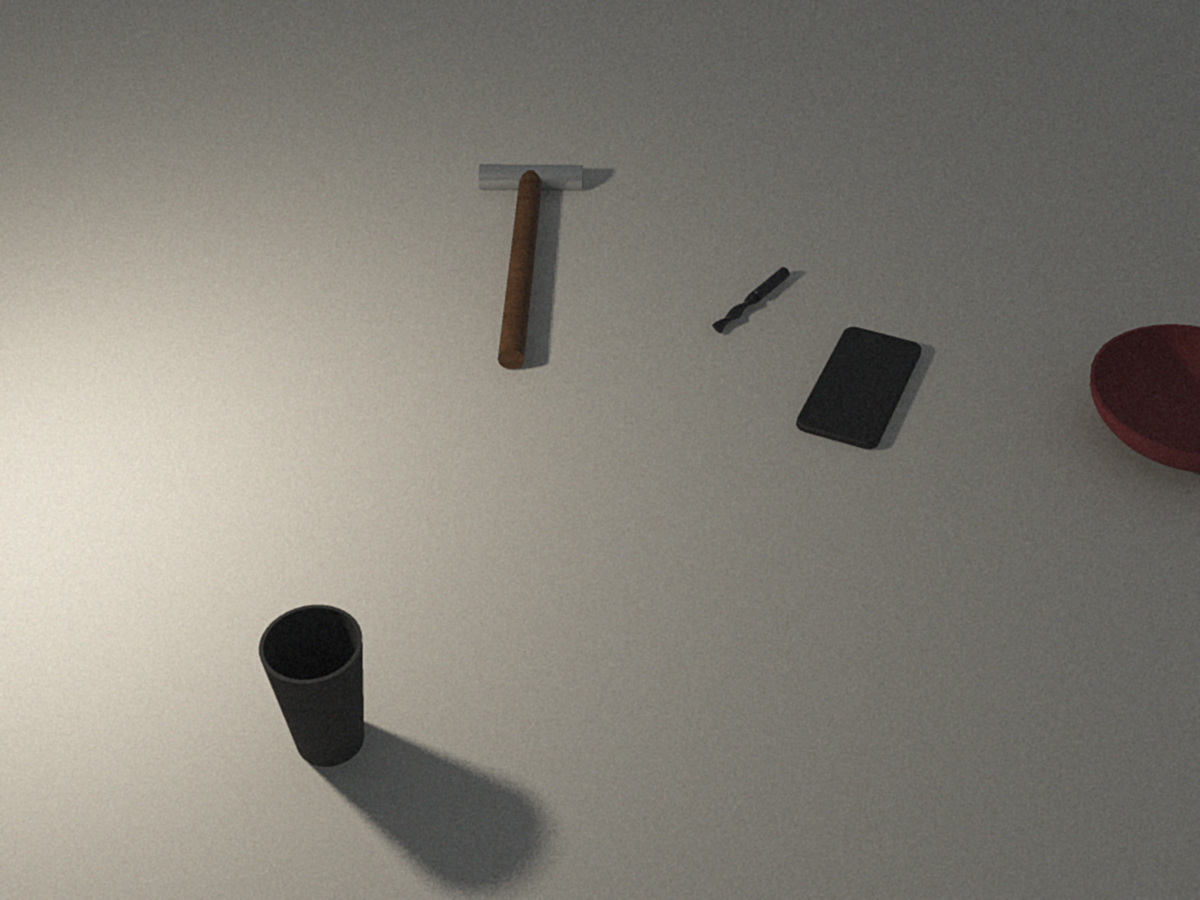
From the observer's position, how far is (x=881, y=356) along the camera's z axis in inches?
57.47

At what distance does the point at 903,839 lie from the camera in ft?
3.56

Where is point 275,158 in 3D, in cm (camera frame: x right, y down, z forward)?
(-35.9, -32.3, 173.8)

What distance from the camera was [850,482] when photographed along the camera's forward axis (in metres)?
1.35

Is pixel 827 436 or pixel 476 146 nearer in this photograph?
pixel 827 436

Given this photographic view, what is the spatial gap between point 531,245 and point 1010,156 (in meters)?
0.55

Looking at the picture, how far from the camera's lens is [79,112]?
5.955ft

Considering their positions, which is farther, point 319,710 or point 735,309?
point 735,309

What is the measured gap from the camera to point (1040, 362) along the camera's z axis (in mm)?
1464

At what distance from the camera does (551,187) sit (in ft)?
5.49

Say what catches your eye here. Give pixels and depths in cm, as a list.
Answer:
- cup [323,701]: 107.2 cm

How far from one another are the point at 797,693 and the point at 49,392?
74.6 centimetres

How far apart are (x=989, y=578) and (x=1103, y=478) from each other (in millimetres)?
166

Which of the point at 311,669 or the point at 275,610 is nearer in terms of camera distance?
the point at 311,669

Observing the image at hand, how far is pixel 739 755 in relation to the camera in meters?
1.14

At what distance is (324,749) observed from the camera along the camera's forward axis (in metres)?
1.12

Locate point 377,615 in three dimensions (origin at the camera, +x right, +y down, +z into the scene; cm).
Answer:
(-17.6, 13.1, 124.1)

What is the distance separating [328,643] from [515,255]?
556mm
